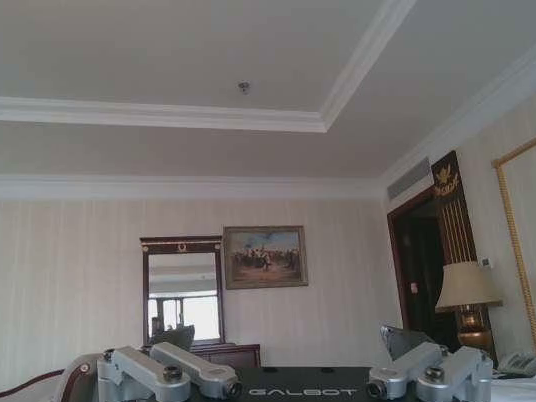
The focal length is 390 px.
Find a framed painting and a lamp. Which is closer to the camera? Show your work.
Framed painting: at (264, 255), depth ≈ 377.4 cm
Lamp: at (467, 288), depth ≈ 260.3 cm
Comparison: 260.3 < 377.4
Closer to the camera: lamp
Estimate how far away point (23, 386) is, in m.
3.001
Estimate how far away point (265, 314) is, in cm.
364.6
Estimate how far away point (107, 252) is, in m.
3.461
